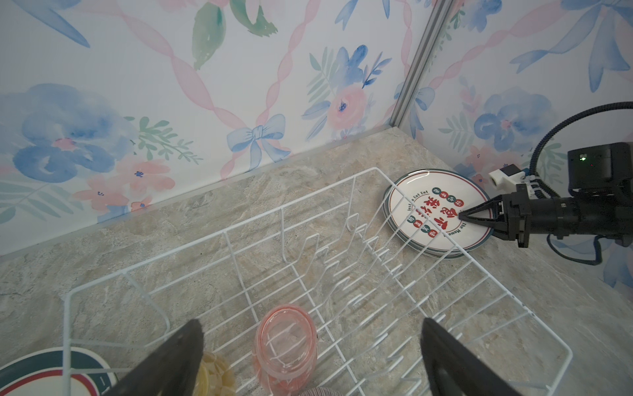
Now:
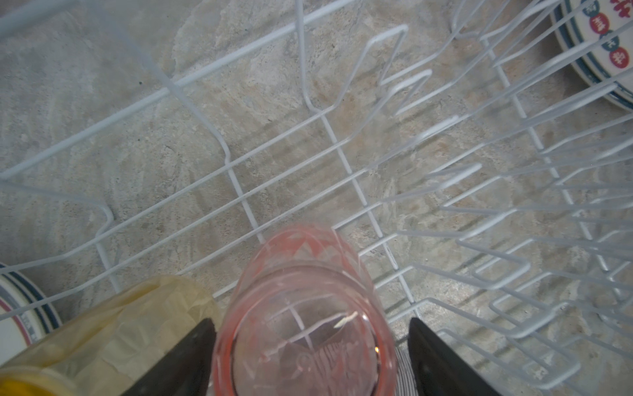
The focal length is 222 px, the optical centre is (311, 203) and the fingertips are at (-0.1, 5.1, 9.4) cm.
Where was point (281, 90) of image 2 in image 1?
[271, 255]
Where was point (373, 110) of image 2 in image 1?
[315, 261]
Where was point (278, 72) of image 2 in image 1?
[270, 247]
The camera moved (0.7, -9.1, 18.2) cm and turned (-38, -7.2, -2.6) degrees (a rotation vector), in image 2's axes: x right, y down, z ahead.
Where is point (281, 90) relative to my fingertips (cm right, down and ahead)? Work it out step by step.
Match in image 1: (271, 255)
Lens distortion: small
Corrected for the turn = (271, 255) rotated by (38, 7.2, 2.6) degrees = (300, 99)
Parallax in x = 300 − 281 = 19 px
Pixels from centre = 300 − 311 = -11 px
Depth = (focal length × move right − pixels from centre × move ahead) / parallax = (222 × 0.7 − (-11) × 18.2) / 19 = (155.4 − (-200.2)) / 19 = 355.6 / 19 = 18.7 cm
Right of the camera ≈ -2.6 cm
Down from the camera ≈ -8.8 cm
Offset = (right, down, depth) − fingertips = (-2.6, -8.8, 18.7) − (-0.1, 5.1, 9.4) = (-2.5, -13.9, 9.3) cm
Would the fingertips close on that exact spot? no
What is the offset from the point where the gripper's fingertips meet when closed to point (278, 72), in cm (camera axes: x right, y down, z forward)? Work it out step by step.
Match in image 1: (270, 247)
Lens distortion: small
Corrected for the turn = (270, 247) rotated by (38, 7.2, 2.6) degrees = (298, 90)
Parallax in x = 298 − 278 = 20 px
Pixels from centre = 298 − 311 = -13 px
Depth = (focal length × move right − pixels from centre × move ahead) / parallax = (222 × 0.7 − (-13) × 18.2) / 20 = (155.4 − (-236.6)) / 20 = 392 / 20 = 19.6 cm
Right of the camera ≈ -2.9 cm
Down from the camera ≈ -10.8 cm
Offset = (right, down, depth) − fingertips = (-2.9, -10.8, 19.6) − (-0.1, 5.1, 9.4) = (-2.8, -15.9, 10.2) cm
Would the fingertips close on that exact spot? no
